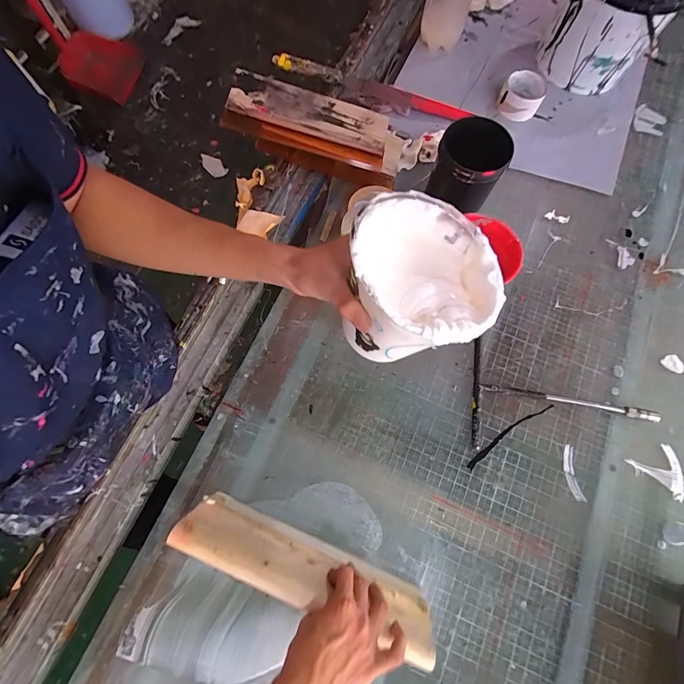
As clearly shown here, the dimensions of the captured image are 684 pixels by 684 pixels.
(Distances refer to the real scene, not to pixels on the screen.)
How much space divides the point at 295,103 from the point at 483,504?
2.373 feet

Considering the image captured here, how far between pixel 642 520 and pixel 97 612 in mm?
1394

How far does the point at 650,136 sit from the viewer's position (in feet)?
2.276

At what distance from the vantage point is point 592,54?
63.4 cm

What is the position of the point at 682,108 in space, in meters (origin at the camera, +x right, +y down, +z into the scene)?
(0.662, -0.453, 0.707)

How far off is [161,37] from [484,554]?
99.47 inches

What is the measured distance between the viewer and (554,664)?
478 millimetres

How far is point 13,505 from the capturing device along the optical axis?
1.167ft

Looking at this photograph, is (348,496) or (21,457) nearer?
(21,457)

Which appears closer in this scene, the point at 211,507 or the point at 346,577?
the point at 346,577

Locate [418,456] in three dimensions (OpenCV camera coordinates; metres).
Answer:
(0.115, 0.172, 0.549)

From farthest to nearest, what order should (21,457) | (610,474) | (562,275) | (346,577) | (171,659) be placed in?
1. (562,275)
2. (610,474)
3. (171,659)
4. (346,577)
5. (21,457)

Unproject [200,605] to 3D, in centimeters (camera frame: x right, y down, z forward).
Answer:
(-19.3, 35.8, 49.4)

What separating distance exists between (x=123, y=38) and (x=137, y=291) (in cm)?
204.9

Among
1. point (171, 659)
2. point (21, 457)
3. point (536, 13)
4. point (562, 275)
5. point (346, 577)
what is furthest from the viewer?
point (536, 13)

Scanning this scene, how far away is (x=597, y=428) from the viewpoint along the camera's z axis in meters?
0.564

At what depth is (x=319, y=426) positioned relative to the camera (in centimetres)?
56.1

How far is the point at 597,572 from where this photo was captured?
508mm

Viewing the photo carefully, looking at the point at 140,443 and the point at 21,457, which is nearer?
the point at 21,457

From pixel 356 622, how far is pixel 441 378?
343mm

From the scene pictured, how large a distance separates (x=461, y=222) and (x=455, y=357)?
1.137 feet

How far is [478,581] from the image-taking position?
50.3cm

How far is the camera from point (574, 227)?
2.154 feet
